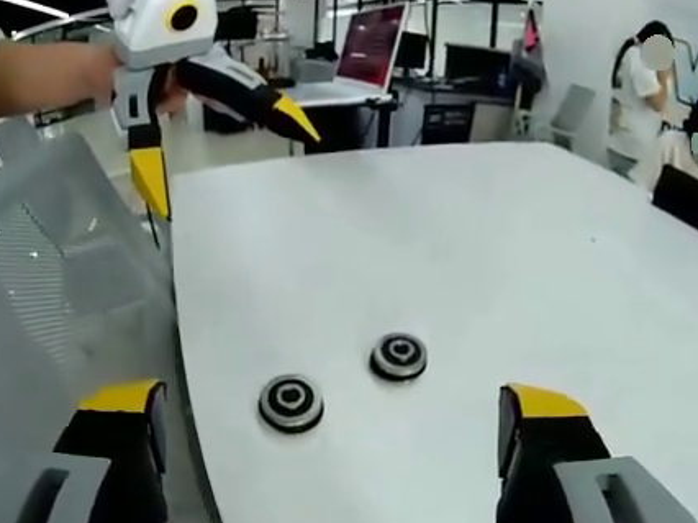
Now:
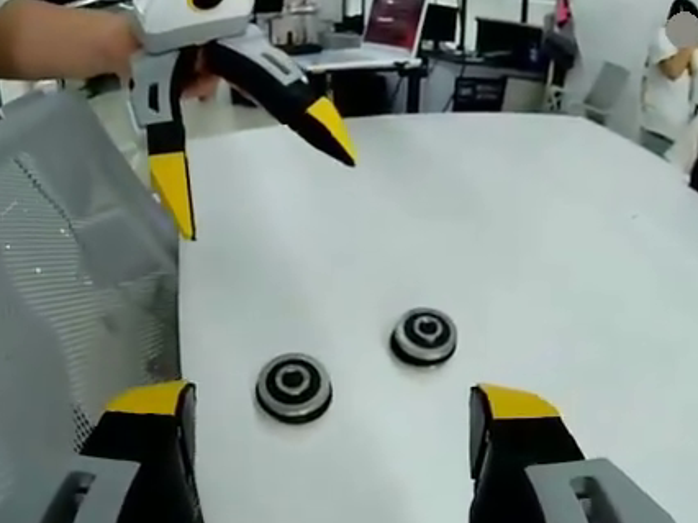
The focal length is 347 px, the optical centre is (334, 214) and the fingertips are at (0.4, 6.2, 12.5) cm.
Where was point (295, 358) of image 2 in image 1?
[292, 378]
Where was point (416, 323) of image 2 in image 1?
[392, 346]
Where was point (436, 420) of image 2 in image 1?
[414, 431]
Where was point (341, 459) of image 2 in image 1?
[333, 468]
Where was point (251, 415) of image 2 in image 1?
[255, 426]
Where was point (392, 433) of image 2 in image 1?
[375, 439]
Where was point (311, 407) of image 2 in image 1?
[307, 418]
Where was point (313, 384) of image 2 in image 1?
[308, 399]
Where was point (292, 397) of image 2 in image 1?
[290, 411]
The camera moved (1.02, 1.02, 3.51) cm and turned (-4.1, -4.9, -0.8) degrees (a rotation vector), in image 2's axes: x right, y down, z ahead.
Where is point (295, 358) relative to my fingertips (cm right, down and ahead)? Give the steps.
Same point in image 1: (292, 378)
Lens distortion: too large to triangulate
Depth ≈ 19.6 cm
Right of the camera ≈ -2.3 cm
Down from the camera ≈ 8.7 cm
Offset = (right, down, depth) − fingertips = (-2.3, 8.7, 19.6) − (0.4, 6.2, 12.5) = (-2.7, 2.5, 7.1) cm
Between the fingers? no
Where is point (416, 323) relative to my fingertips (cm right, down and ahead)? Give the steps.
Same point in image 1: (392, 346)
Lens distortion: small
With the camera's turn undone = (392, 346) rotated by (4.1, 4.9, 0.8) degrees = (420, 321)
Parallax in x = 420 − 416 = 4 px, too small to triangulate
Depth ≈ 21.3 cm
Right of the camera ≈ 5.4 cm
Down from the camera ≈ 7.1 cm
Offset = (right, down, depth) − fingertips = (5.4, 7.1, 21.3) − (0.4, 6.2, 12.5) = (5.0, 0.9, 8.8) cm
Between the fingers? no
